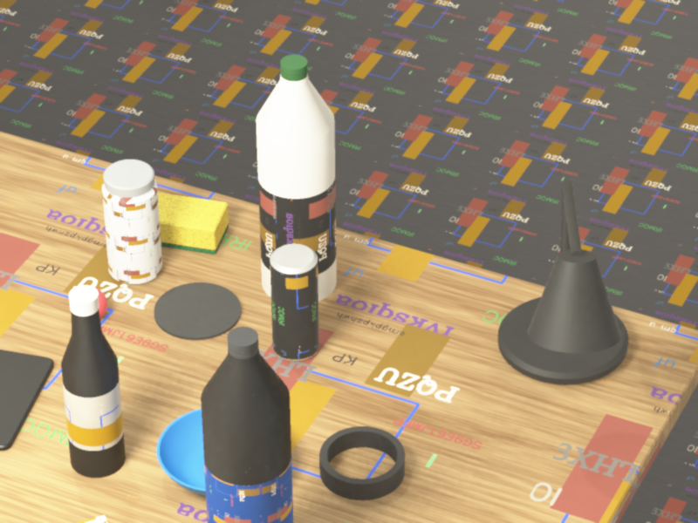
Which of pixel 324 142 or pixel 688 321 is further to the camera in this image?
pixel 688 321

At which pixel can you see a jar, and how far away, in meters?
[132,221], 3.091 meters

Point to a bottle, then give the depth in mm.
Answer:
[247, 438], 2618 mm

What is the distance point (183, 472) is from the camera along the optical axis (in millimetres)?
2890

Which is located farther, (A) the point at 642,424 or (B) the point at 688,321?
(B) the point at 688,321

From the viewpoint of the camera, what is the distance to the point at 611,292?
14.620ft

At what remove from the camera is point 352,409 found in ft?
9.775

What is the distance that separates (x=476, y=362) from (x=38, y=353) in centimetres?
49.9

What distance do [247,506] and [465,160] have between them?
214.1 cm

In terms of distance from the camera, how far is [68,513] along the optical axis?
2.851m

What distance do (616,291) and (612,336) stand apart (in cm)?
163.8

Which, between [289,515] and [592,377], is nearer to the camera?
[289,515]

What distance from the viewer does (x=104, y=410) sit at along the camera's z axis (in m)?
2.838

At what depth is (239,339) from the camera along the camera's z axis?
8.501 feet

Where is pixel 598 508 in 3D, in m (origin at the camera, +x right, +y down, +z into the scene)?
(0.265, 0.263, 2.851)

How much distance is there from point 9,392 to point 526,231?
1.746 metres

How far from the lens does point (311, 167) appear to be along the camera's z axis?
3006 millimetres

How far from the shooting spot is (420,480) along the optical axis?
288.7 centimetres

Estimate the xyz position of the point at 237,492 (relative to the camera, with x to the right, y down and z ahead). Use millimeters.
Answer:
(-110, 230, 2664)
